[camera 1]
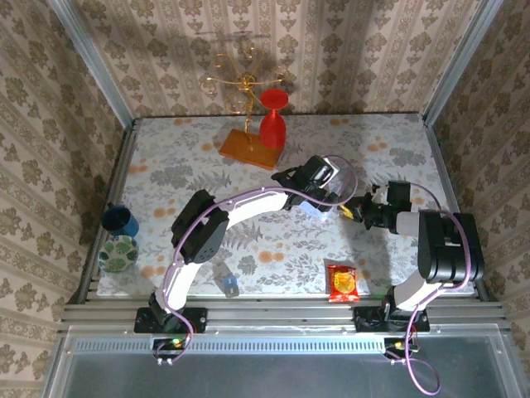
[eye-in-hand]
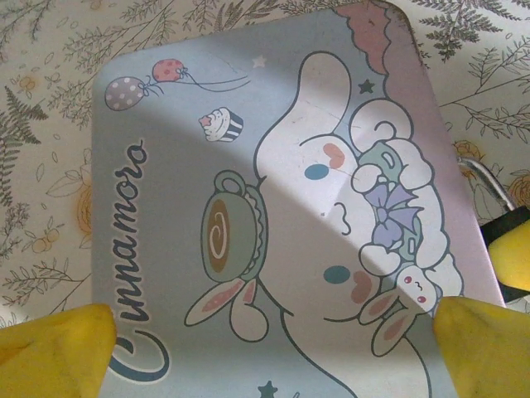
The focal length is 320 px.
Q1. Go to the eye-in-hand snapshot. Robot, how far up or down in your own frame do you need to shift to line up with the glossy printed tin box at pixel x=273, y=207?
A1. In the wrist view, the vertical jog that puts the tool tip in line with the glossy printed tin box at pixel x=273, y=207 is 18 millimetres up.

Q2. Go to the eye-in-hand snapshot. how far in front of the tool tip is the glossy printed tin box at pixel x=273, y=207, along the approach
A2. Depth-wise, along the approach, the glossy printed tin box at pixel x=273, y=207 lies in front of the fingers by 36 millimetres.

